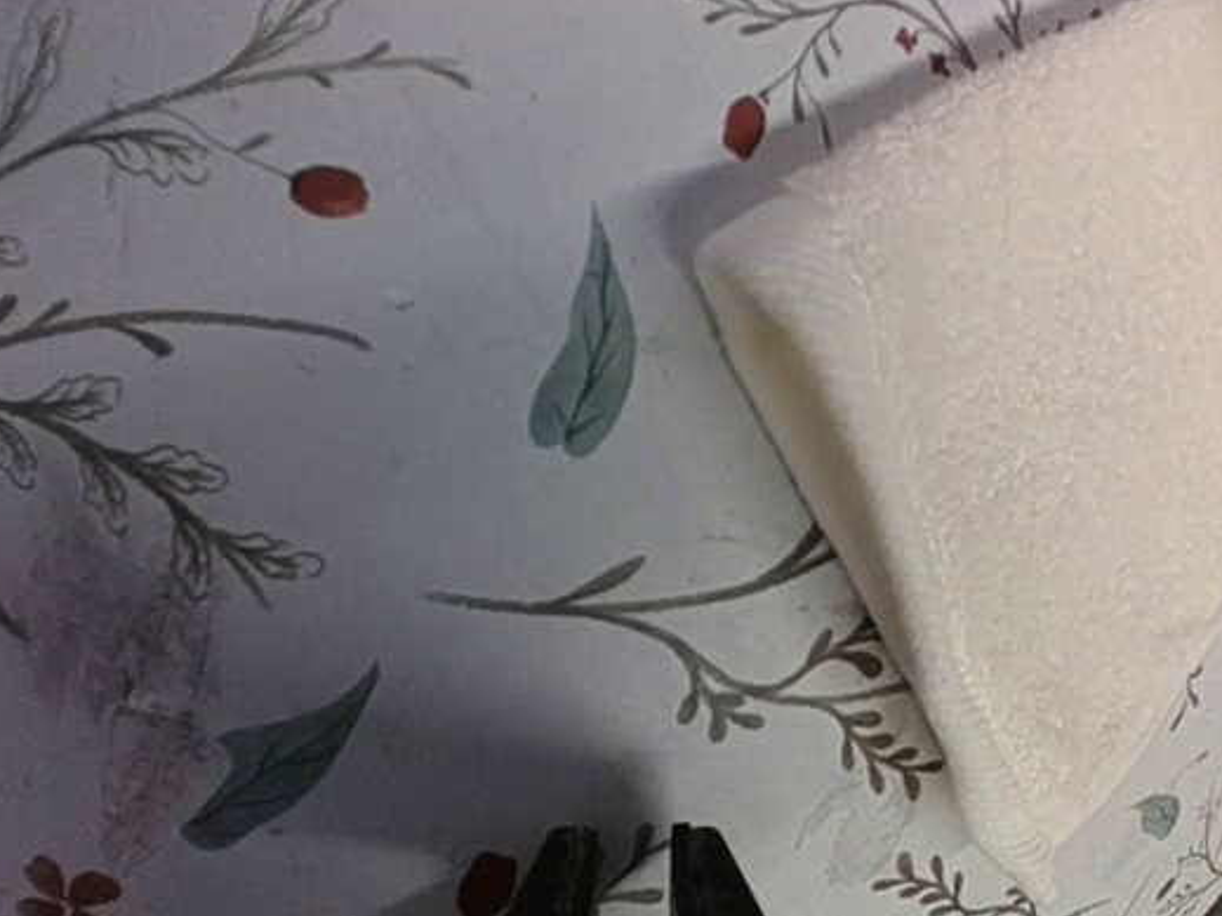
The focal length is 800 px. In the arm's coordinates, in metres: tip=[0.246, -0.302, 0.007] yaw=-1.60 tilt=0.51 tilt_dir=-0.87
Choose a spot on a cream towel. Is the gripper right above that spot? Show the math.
Cream towel: pixel (1051, 333)
Going straight down, the gripper lands at: (624, 843)
Error right in the picture ≈ 0.063 m
Error up in the picture ≈ 0.067 m
Picture right, in the arm's axes = (cos(yaw), sin(yaw)) = (cos(-1.60), sin(-1.60)) = (-0.029, -1.000)
Picture up, in the arm's axes = (-sin(yaw), cos(yaw)) = (1.000, -0.029)
Move = error right × picture right + error up × picture up = 0.063 × (-0.029, -1.000) + 0.067 × (1.000, -0.029) = (0.065, -0.065) m
Goal = tip + move = (0.246, -0.302) + (0.065, -0.065) = (0.311, -0.367) m
Distance to move = √(0.065² + (-0.065)²) = 0.092 m
Lined up (within 0.02 m)? 0.092 ≥ 0.02, so no
